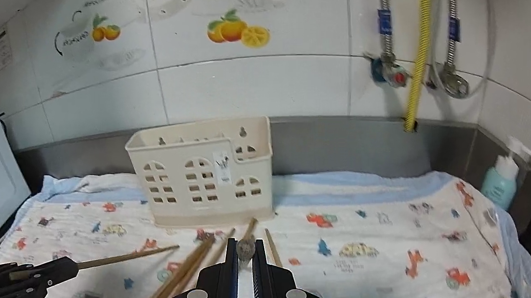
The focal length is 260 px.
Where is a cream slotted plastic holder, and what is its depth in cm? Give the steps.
Position in the image: (206, 172)
Endpoints: (140, 180), (271, 167)
Apparent size = √((271 - 140)² + (180 - 167)²) = 132 px
Physical size ≈ 18.5 cm
Depth = focal length · physical size / apparent size = 260 · 18.5 / 132 = 36.4 cm
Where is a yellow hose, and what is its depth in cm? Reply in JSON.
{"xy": [422, 62], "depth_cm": 32.1}
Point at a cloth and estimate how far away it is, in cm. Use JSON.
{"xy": [424, 251], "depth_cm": 28.3}
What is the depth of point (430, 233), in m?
0.306
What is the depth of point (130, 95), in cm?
43.9
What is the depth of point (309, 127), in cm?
41.6
